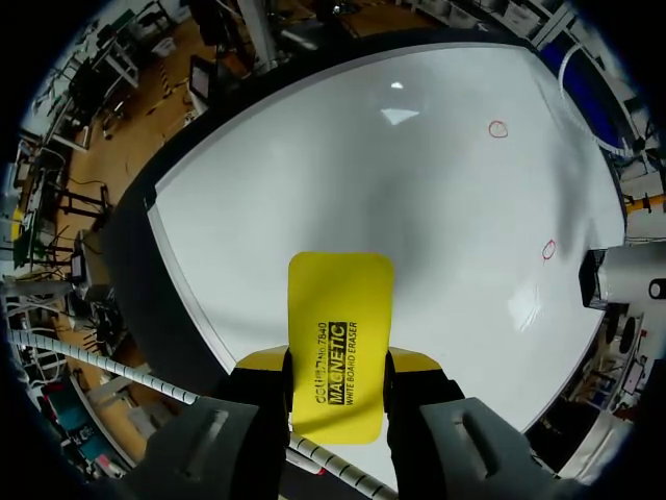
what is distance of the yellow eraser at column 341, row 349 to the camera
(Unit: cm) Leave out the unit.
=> 8.6
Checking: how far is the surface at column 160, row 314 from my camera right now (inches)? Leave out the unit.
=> 6.7
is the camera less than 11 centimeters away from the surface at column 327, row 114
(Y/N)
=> N
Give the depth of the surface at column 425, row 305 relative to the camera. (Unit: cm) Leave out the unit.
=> 17.2
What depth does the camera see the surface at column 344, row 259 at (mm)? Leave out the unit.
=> 93
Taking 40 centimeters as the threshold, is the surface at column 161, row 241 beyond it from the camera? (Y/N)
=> N
